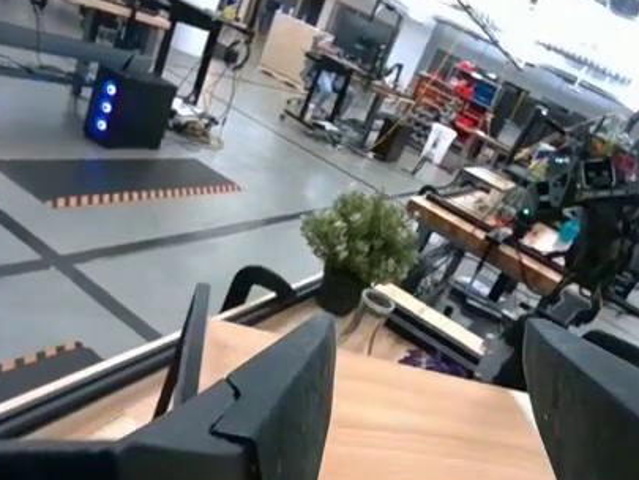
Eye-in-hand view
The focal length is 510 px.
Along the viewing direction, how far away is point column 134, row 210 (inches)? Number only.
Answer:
115.5
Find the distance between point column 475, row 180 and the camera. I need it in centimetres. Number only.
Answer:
240.0
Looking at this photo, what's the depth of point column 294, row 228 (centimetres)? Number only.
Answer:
357.6
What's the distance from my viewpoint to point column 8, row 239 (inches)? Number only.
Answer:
89.7
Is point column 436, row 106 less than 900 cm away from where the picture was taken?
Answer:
Yes.
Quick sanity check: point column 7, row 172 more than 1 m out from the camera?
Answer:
Yes.
